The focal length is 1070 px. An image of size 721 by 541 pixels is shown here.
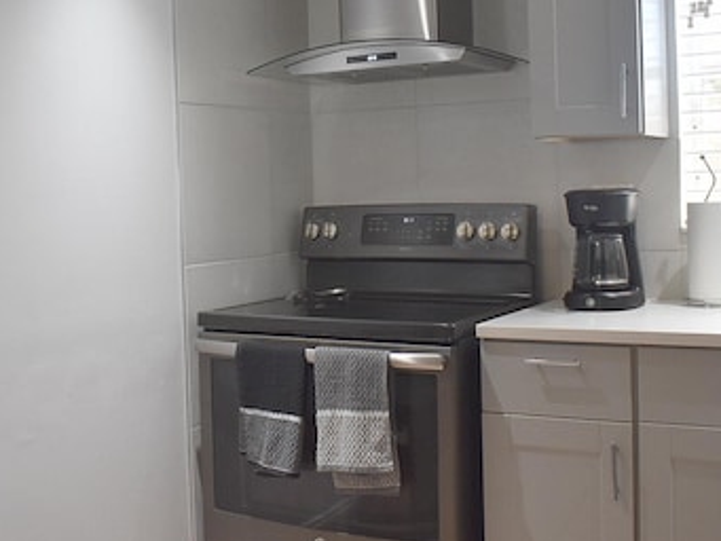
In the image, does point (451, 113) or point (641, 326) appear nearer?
point (641, 326)

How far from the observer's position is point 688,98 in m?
3.06

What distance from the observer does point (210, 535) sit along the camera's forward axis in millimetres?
3017

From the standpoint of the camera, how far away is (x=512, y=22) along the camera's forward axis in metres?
3.22

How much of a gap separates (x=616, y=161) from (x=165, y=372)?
1.42m

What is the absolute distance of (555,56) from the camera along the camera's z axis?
2.86m

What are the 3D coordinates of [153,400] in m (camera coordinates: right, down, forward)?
(-0.56, 0.35, 2.88)

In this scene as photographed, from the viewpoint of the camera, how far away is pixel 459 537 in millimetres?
2646

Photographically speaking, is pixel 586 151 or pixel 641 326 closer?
pixel 641 326

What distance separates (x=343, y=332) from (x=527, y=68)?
1.06 m

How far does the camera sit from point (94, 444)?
8.75ft

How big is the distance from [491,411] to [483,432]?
0.06m

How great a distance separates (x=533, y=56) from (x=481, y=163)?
49 centimetres

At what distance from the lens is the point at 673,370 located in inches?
95.9

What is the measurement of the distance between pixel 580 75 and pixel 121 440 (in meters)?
1.54

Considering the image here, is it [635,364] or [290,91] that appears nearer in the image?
[635,364]

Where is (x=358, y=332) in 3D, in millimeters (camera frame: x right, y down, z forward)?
(-6, 155, 2698)

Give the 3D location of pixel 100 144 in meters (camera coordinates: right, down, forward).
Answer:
(-0.66, -0.32, 2.67)

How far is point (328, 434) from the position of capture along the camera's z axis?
104 inches

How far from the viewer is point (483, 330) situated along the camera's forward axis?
2617 mm

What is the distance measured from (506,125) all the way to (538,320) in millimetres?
799
